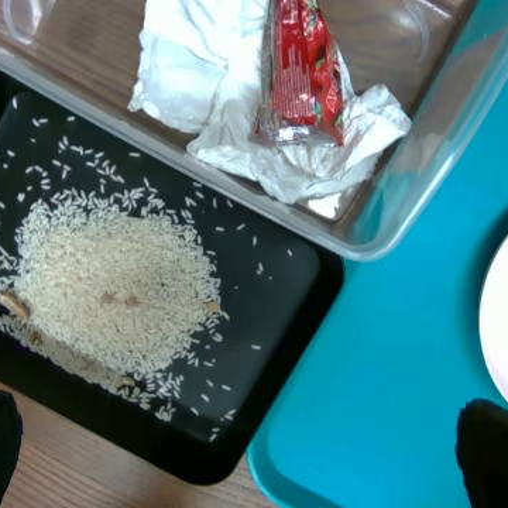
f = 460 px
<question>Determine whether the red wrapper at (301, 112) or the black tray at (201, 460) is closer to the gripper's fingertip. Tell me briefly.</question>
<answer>The red wrapper sits closer.</answer>
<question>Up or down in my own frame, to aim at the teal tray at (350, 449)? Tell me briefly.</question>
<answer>Shift down.</answer>
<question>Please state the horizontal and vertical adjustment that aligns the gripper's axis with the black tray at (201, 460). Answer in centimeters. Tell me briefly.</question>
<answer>You'd move 3 cm to the left and 20 cm down.</answer>
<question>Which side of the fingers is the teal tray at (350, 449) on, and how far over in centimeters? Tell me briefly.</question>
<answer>Probably 8 cm to the right.</answer>
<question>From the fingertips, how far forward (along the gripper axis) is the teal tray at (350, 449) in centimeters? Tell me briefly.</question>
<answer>17 cm forward.</answer>
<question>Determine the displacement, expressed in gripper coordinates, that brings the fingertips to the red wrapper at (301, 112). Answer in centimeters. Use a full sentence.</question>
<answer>Shift 3 cm to the right, 3 cm up and 20 cm forward.</answer>
